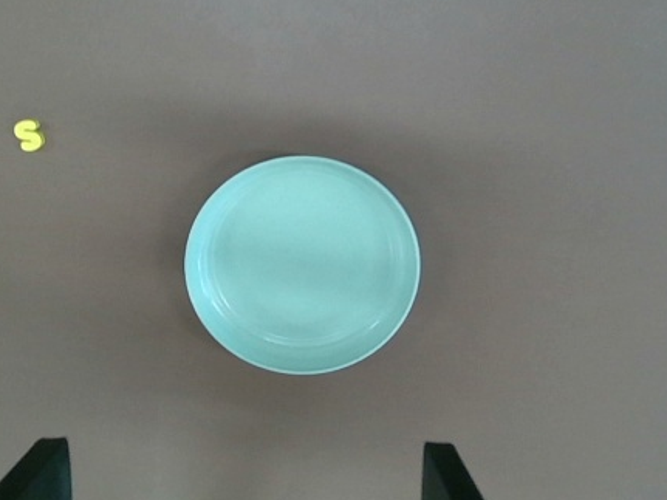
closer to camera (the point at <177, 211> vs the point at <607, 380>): The point at <177, 211>.
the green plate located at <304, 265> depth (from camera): 0.53 m.
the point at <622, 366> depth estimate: 0.58 m.
